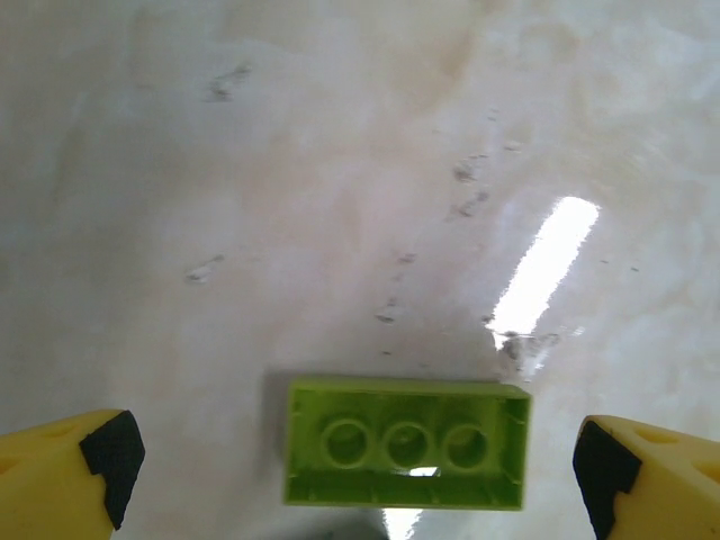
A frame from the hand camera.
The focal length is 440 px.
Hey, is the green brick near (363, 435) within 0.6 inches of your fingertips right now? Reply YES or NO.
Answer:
NO
